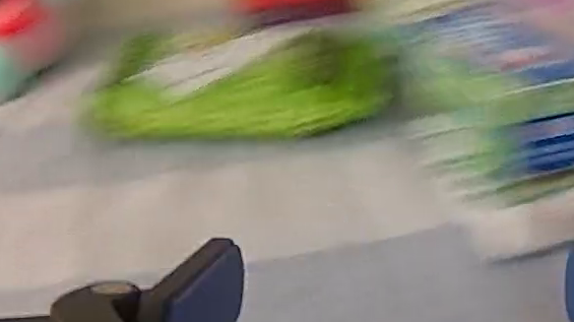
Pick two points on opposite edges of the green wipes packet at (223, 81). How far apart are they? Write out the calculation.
Real span ≈ 12.6 cm
Edges: (102, 82), (387, 81)
Span in pixels = √((387 - 102)² + (82 - 81)²) = 285 px
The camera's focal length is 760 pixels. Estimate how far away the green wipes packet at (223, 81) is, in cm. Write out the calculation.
Distance from the camera = focal length · real span / span in pixels = 760 · 12.6 / 285 = 33.6 cm
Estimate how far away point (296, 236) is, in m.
0.263
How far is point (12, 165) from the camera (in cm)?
30.3
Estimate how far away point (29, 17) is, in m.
0.354
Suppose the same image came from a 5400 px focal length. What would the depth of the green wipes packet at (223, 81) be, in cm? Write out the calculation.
Distance from the camera = focal length · real span / span in pixels = 5400 · 12.6 / 285 = 238.7 cm
